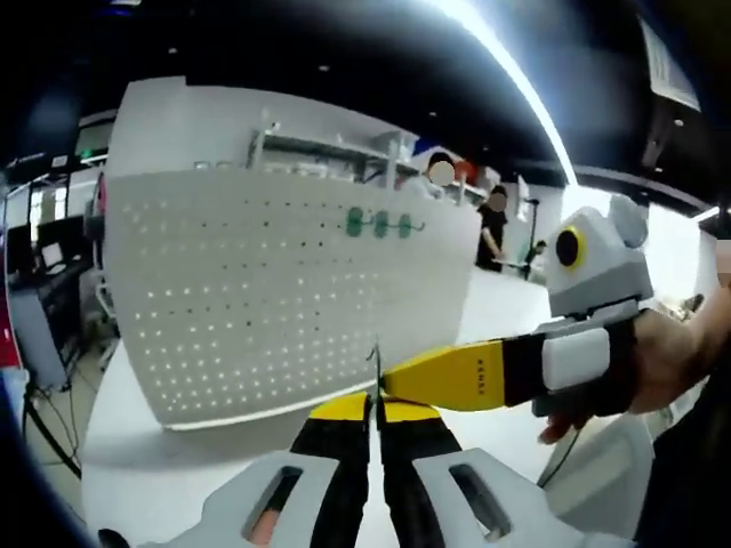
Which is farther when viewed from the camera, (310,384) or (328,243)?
(310,384)

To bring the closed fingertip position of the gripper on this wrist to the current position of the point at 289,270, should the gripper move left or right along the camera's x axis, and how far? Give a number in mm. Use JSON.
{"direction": "left", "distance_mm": 103}

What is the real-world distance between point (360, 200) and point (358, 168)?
2999mm

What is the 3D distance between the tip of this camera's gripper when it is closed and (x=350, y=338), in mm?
283

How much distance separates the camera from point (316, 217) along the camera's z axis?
311mm

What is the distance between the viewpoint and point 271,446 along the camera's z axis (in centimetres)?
27.9

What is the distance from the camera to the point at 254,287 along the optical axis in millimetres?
284

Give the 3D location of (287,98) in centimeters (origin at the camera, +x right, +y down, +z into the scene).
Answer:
(-98.4, -216.4, 218.8)

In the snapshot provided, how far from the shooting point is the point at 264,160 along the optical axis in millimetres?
2192

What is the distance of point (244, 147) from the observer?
2127mm

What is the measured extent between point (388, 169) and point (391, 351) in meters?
2.58

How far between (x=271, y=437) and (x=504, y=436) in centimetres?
39.5

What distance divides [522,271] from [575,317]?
93.78 inches

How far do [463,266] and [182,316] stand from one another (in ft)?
1.86

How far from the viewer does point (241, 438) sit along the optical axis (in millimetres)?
277

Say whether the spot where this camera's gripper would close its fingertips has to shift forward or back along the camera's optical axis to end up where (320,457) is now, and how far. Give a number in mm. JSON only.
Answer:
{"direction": "back", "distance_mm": 66}

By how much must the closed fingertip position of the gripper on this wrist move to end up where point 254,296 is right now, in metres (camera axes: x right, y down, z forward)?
(-0.145, -0.029, 0.163)

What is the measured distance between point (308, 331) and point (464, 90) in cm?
324.1

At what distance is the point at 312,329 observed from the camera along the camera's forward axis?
35.3 centimetres

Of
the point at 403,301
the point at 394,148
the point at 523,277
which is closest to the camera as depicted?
the point at 403,301

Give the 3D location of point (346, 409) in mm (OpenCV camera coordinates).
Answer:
(-9, 53, 89)

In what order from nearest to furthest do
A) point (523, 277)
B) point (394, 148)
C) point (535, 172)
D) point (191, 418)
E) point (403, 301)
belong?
point (191, 418), point (403, 301), point (523, 277), point (394, 148), point (535, 172)

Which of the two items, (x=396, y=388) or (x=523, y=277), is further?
(x=523, y=277)

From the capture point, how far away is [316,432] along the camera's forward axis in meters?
0.07

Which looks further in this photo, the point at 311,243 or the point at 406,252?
the point at 406,252

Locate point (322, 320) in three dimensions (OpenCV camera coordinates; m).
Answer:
(-0.071, 0.061, 0.359)

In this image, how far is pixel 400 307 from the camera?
0.46 metres
